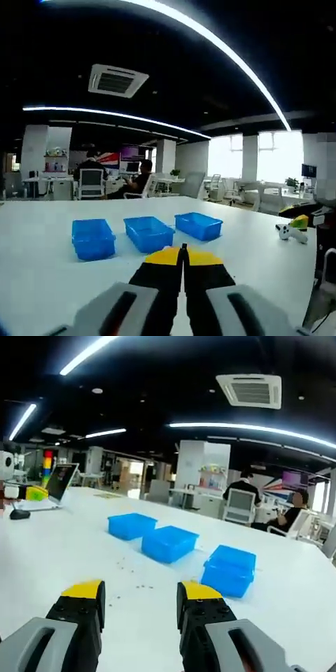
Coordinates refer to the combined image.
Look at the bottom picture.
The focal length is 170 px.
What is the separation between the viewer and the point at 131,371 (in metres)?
1.97

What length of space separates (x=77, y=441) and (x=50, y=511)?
16.524 feet

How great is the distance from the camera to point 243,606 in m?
0.28

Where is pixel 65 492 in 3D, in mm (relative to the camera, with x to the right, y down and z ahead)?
(-524, -63, 745)

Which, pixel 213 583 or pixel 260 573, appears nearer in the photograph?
pixel 213 583

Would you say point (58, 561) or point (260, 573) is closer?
point (58, 561)

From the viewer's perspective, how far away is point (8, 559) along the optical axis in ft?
0.80

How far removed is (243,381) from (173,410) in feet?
6.46

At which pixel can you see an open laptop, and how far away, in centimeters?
(62,481), 80.5 centimeters

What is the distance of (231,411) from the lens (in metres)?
2.83

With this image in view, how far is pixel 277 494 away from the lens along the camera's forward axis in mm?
4521

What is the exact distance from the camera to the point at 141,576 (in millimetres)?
354

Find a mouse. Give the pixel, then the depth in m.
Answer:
[20, 514], 0.481 m

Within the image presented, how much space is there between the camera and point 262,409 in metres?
2.38

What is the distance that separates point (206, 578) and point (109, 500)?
1054 millimetres

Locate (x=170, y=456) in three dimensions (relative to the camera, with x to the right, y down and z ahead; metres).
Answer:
(0.097, -1.429, 4.944)

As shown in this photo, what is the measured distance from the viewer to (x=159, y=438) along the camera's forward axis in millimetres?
4780

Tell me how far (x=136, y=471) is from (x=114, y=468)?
0.67 metres

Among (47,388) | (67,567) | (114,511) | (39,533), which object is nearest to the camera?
(67,567)
